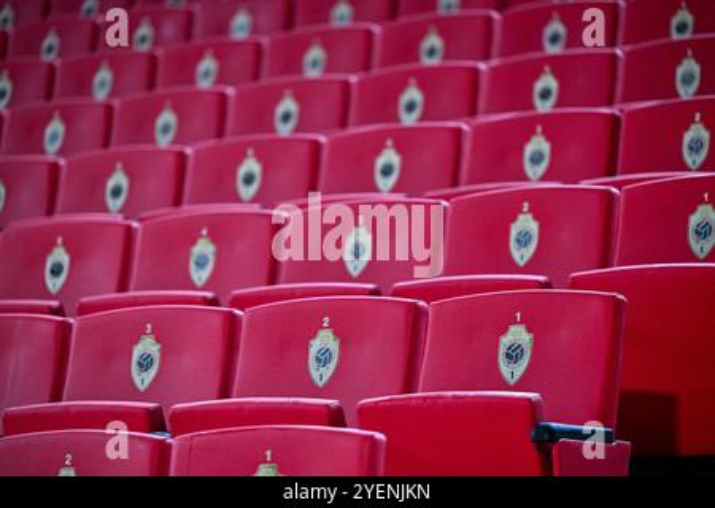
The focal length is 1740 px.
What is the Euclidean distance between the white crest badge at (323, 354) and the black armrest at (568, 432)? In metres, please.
0.85 metres or so.
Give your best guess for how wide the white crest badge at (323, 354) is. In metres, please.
Close to 0.07 metres.
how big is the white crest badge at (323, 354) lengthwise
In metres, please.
Somewhere around 0.17 metres.
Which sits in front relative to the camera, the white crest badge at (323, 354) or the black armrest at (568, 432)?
Going with the black armrest.
